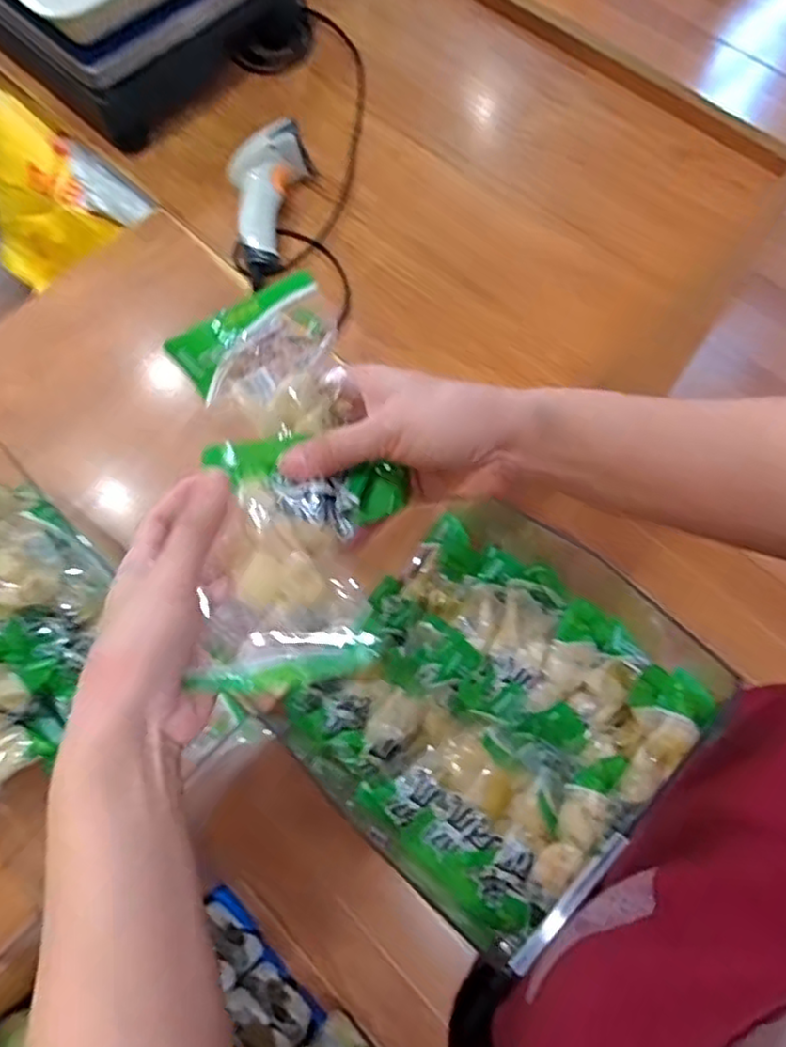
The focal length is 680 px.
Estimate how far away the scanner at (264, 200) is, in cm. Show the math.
Endpoints: (289, 119), (237, 269)
Actual size ≈ 16.3 cm
Size in pixels = √((289 - 237)² + (269 - 119)²) = 159 px
Distance = focal length · actual size / size in pixels = 680 · 16.3 / 159 = 69.7 cm
